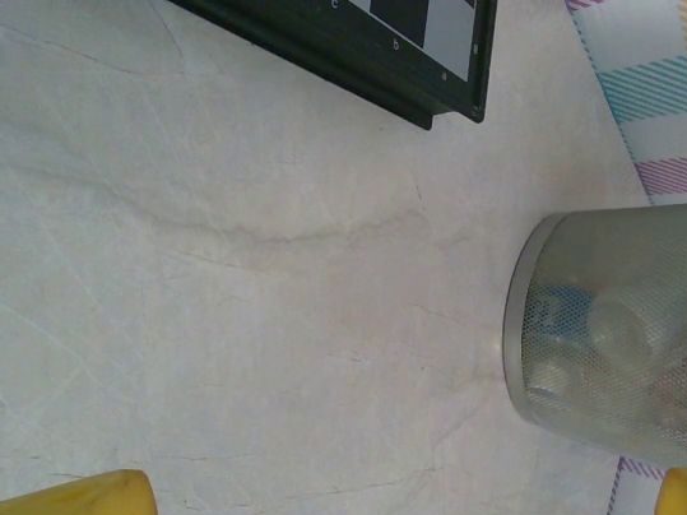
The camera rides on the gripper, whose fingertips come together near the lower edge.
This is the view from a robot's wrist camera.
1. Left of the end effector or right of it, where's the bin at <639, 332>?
right
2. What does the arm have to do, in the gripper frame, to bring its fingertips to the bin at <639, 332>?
right: 17.1 cm, down: 10.0 cm, forward: 24.4 cm
